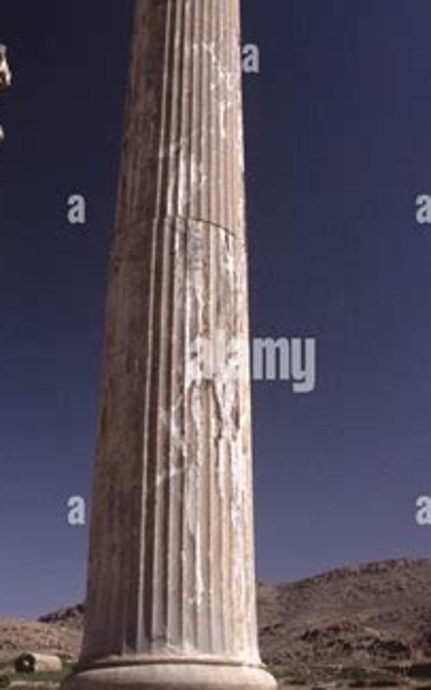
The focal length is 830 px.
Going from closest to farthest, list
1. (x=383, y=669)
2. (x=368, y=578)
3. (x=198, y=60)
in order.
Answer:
(x=198, y=60)
(x=383, y=669)
(x=368, y=578)

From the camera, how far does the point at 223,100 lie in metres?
4.37

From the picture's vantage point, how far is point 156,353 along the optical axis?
3.63 m

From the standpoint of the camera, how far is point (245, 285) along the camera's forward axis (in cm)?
408

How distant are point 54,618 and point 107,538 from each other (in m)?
49.7

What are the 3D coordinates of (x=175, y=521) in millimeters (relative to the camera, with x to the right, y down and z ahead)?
(-161, 713, 3313)

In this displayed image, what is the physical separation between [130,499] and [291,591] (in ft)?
161

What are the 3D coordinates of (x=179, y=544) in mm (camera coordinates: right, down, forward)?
(-143, 801, 3281)

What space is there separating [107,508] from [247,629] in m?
0.77

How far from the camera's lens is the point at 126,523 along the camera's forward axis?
3.35m

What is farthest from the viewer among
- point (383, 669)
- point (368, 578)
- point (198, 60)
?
point (368, 578)

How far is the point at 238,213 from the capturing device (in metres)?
4.21

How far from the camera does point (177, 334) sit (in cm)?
366

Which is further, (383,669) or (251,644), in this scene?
(383,669)

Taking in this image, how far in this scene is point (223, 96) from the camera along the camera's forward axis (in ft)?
14.4

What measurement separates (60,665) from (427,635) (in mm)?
12225

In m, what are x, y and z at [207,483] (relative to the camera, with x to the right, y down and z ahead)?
(-0.03, 0.58, 3.42)

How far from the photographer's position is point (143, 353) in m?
3.64

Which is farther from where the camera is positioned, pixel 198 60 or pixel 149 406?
pixel 198 60

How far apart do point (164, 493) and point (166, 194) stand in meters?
1.45

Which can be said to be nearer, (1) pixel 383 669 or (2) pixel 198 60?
(2) pixel 198 60

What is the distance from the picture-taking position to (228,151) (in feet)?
14.0

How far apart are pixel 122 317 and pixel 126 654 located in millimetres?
1502
